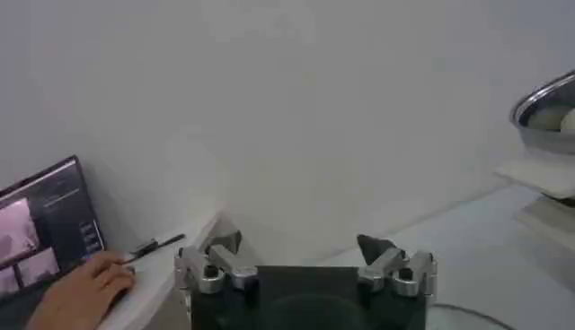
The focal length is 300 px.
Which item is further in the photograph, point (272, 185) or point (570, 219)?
point (272, 185)

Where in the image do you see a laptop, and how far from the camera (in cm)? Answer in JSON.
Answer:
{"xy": [48, 224], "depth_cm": 67.3}

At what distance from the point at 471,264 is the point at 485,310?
90 millimetres

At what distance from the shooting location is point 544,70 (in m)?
0.544

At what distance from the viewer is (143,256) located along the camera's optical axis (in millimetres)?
566

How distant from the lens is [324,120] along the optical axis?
60.4 centimetres

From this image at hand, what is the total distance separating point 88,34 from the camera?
605 mm

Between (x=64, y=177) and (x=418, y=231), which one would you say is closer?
(x=418, y=231)

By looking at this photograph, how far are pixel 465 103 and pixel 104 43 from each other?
2.413 feet

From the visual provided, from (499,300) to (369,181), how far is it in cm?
29.9

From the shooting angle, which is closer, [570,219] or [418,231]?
[570,219]

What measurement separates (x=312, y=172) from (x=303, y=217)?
0.350 ft

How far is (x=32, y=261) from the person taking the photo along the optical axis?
681 mm

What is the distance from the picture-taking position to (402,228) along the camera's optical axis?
2.106 feet

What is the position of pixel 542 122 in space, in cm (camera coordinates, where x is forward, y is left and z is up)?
(36.0, -31.4, 5.3)

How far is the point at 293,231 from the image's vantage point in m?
0.677

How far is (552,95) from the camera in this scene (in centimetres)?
36.3

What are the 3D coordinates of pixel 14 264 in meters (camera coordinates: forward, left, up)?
(0.695, 0.638, -0.235)
